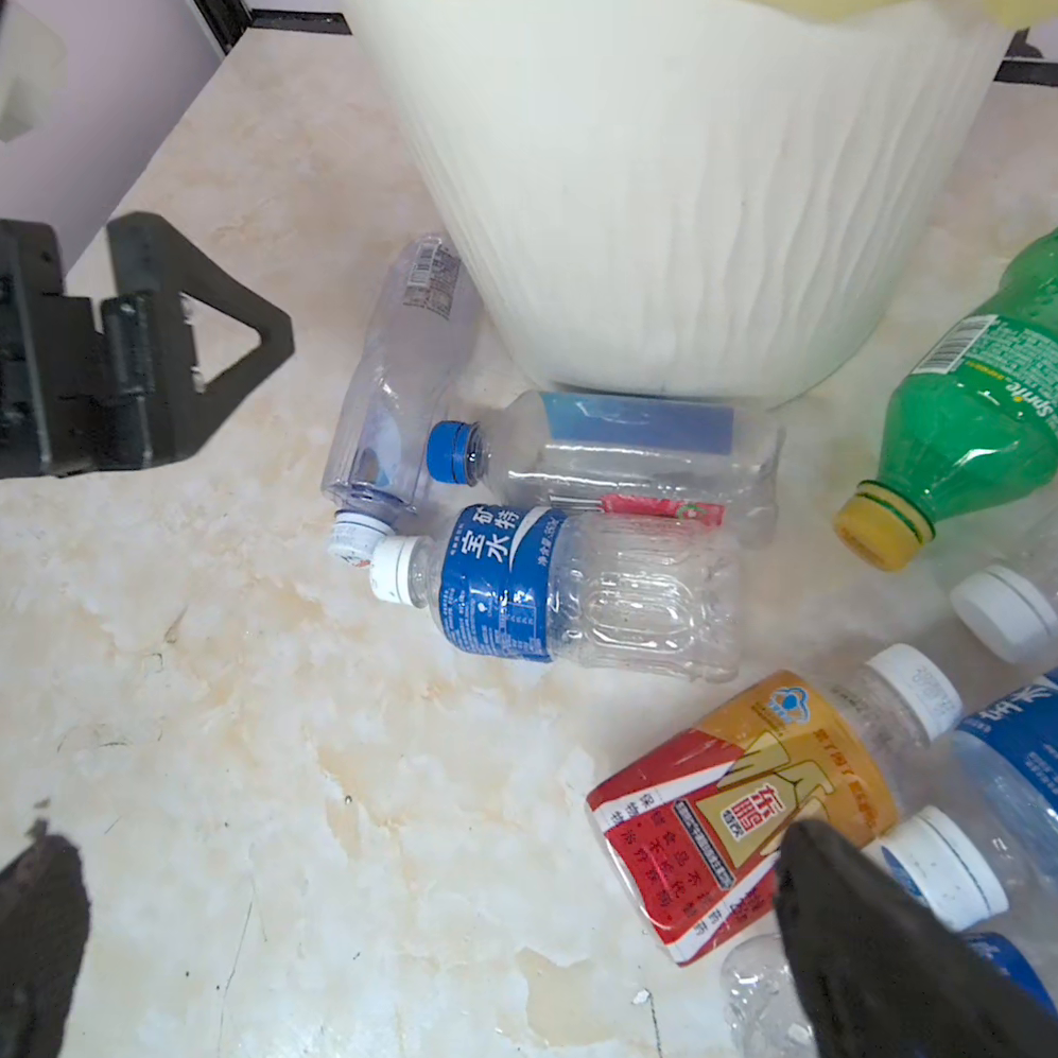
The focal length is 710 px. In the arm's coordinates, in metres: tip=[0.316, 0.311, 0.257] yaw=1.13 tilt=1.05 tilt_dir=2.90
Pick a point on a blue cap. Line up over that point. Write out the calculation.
Blue cap: pixel (448, 454)
Where the gripper would land: (616, 899)
Error right in the picture: about -0.051 m
Error up in the picture: about 0.181 m
Picture right, in the arm's axes = (cos(yaw), sin(yaw)) = (cos(1.13), sin(1.13)) = (0.427, 0.904)
Picture up, in the arm's axes = (-sin(yaw), cos(yaw)) = (-0.904, 0.427)
Move = error right * picture right + error up * picture up = -0.051 * (0.427, 0.904) + 0.181 * (-0.904, 0.427) = (-0.185, 0.031) m
New position = tip + move = (0.316, 0.311) + (-0.185, 0.031) = (0.131, 0.342) m
Length of the move = sqrt((-0.185)^2 + 0.031^2) = 0.188 m
Lined up to begin with (within 0.02 m)? 0.188 >= 0.02, so no
